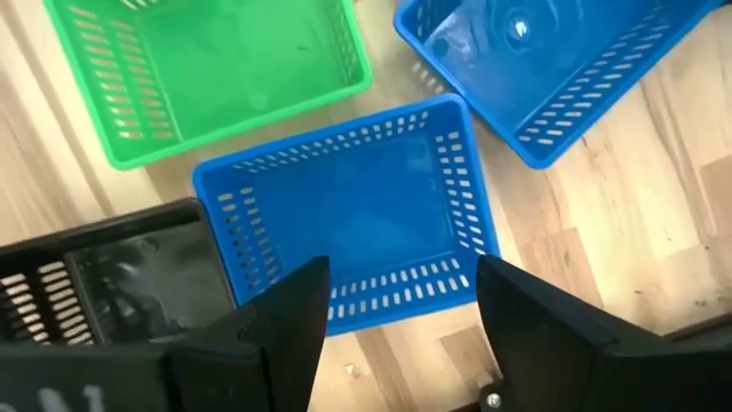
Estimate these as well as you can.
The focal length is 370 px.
In the photo, the green basket at pixel (197, 69) appears, relative to the blue basket at pixel (359, 192), more to the left.
Sliding the green basket at pixel (197, 69) over to the blue basket at pixel (359, 192) would move it in the image in this vertical direction: down.
